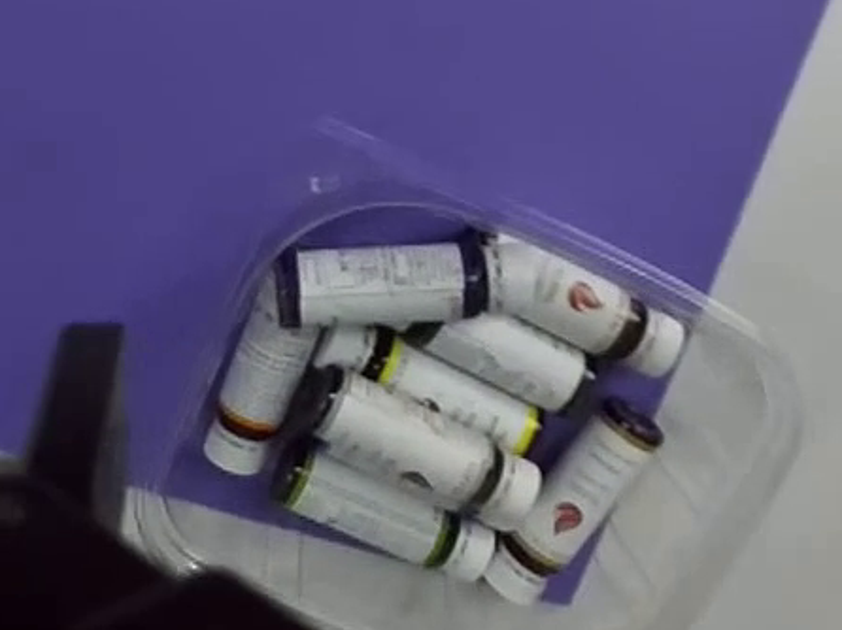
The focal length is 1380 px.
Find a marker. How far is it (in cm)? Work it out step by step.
Location: (325, 493)
Edges: (280, 465), (486, 567)
Span in the image = √((486 − 280)² + (567 − 465)²) = 230 px
Physical span ≈ 8.0 cm
Distance from the camera = focal length × physical span / span in the image = 1380 × 8.0 / 230 = 48.0 cm
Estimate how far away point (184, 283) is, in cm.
47.2
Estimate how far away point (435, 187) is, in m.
0.460
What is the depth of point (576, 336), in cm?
45.2
